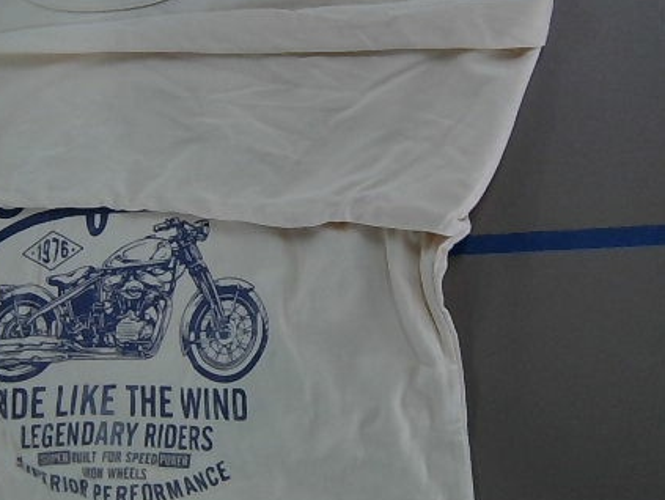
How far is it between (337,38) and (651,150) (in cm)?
16.9

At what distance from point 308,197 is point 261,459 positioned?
0.454ft

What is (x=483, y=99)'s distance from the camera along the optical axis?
0.36 m

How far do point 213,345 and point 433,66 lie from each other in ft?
0.62

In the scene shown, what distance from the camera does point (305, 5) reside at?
1.284ft

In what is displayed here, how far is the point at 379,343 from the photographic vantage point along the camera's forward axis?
37.1 centimetres

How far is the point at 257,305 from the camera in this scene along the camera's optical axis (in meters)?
0.39

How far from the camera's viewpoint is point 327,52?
0.39 metres

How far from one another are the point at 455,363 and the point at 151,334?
16.7 centimetres

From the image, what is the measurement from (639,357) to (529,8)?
0.583 feet

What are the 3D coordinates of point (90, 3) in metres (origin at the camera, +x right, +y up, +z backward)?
(-0.144, 0.147, -0.425)

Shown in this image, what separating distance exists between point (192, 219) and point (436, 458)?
180 mm

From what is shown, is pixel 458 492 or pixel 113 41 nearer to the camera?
pixel 458 492

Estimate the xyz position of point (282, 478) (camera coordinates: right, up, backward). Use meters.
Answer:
(-0.026, -0.117, -0.382)

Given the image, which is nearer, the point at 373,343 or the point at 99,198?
the point at 373,343

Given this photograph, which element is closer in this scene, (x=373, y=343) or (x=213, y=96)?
(x=373, y=343)

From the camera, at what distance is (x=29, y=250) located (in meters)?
0.43

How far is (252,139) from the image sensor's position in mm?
393

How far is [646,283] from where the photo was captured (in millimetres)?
352

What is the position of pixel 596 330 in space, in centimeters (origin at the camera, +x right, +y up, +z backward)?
(12.8, -3.9, -35.6)

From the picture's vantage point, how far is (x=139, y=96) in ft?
1.35
